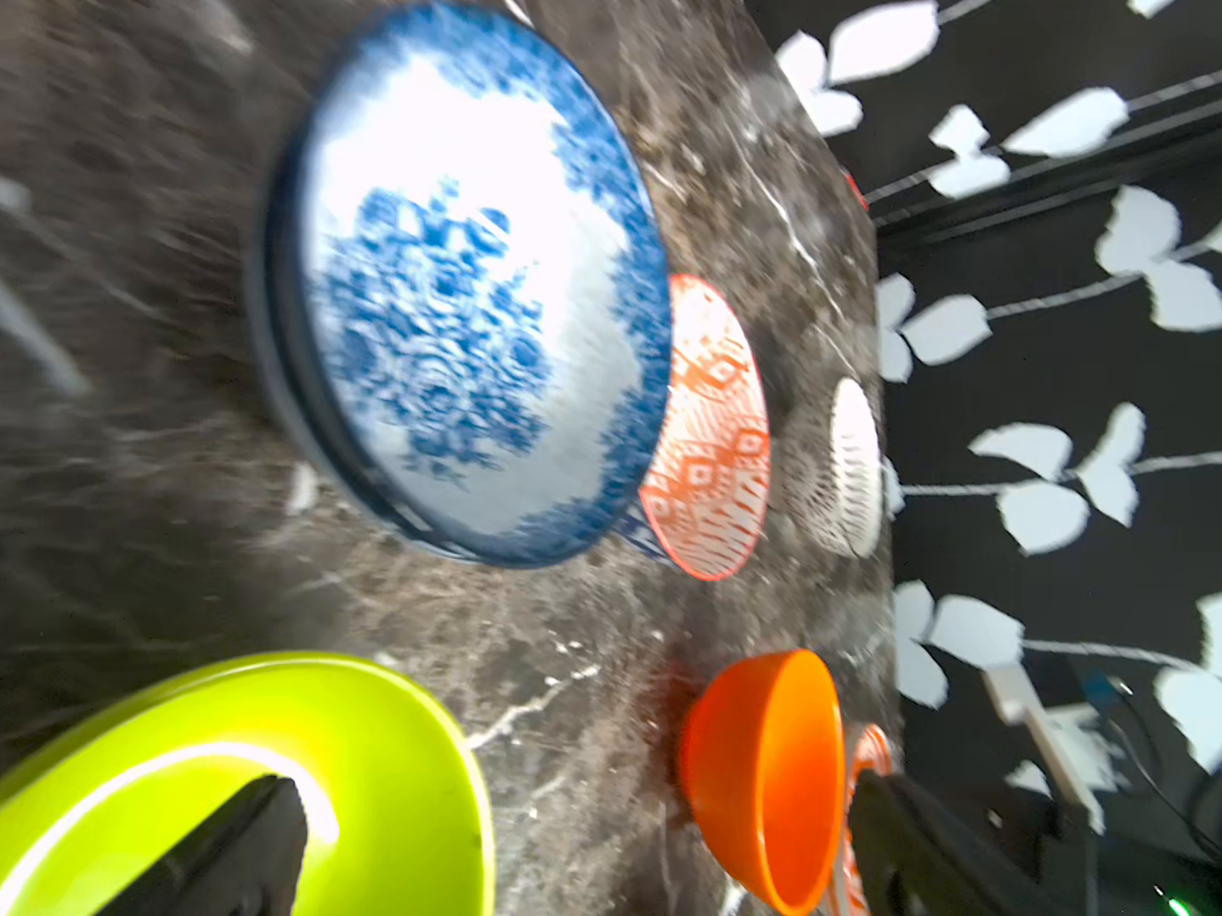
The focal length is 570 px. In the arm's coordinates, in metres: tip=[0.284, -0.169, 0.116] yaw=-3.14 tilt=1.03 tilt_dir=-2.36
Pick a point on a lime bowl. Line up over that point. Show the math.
Lime bowl: at (396, 817)
Spot straight below the gripper: (370, 739)
Gap right in the image ≈ 0.014 m
Gap up in the image ≈ -0.022 m
Image right, in the arm's axes = (cos(yaw), sin(yaw)) = (cos(-3.14), sin(-3.14)) = (-1.000, -0.002)
Image up, in the arm's axes = (-sin(yaw), cos(yaw)) = (0.002, -1.000)
Move = gap right × image right + gap up × image up = 0.014 × (-1.000, -0.002) + (-0.022) × (0.002, -1.000) = (-0.014, 0.022) m
Target = tip + move = (0.284, -0.169) + (-0.014, 0.022) = (0.270, -0.147) m
Length of the move = √((-0.014)² + 0.022²) = 0.026 m
Lined up before moving (within 0.02 m)? 0.026 ≥ 0.02, so no
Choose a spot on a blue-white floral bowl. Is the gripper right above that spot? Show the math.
Blue-white floral bowl: at (472, 284)
Spot straight below the gripper: (370, 739)
Gap right in the image ≈ 0.027 m
Gap up in the image ≈ 0.120 m
Image right, in the arm's axes = (cos(yaw), sin(yaw)) = (cos(-3.14), sin(-3.14)) = (-1.000, -0.002)
Image up, in the arm's axes = (-sin(yaw), cos(yaw)) = (0.002, -1.000)
Move = gap right × image right + gap up × image up = 0.027 × (-1.000, -0.002) + 0.120 × (0.002, -1.000) = (-0.027, -0.120) m
Target = tip + move = (0.284, -0.169) + (-0.027, -0.120) = (0.257, -0.289) m
Length of the move = √((-0.027)² + (-0.120)²) = 0.123 m
Lined up (within 0.02 m)? 0.123 ≥ 0.02, so no
